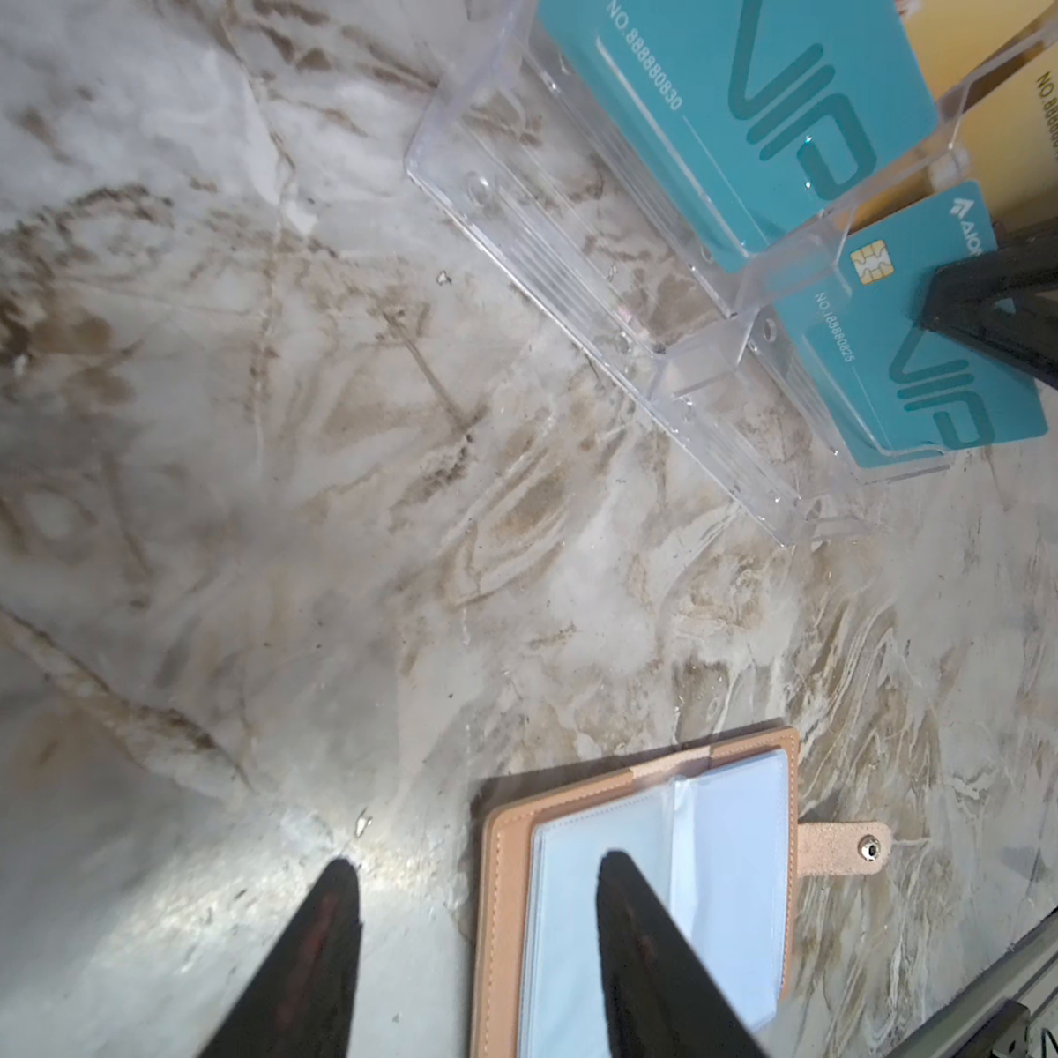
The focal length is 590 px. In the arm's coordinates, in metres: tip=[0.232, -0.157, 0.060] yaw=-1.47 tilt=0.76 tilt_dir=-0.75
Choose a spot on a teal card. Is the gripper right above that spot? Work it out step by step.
Teal card: at (870, 367)
Spot straight below the gripper: (337, 796)
Offset right in the image ≈ 0.164 m
Offset up in the image ≈ 0.109 m
Image right, in the arm's axes = (cos(yaw), sin(yaw)) = (cos(-1.47), sin(-1.47)) = (0.101, -0.995)
Image up, in the arm's axes = (-sin(yaw), cos(yaw)) = (0.995, 0.101)
Move = offset right × image right + offset up × image up = 0.164 × (0.101, -0.995) + 0.109 × (0.995, 0.101) = (0.125, -0.152) m
Goal = tip + move = (0.232, -0.157) + (0.125, -0.152) = (0.357, -0.309) m
Distance to move = √(0.125² + (-0.152)²) = 0.197 m
Lined up (within 0.02 m)? 0.197 ≥ 0.02, so no
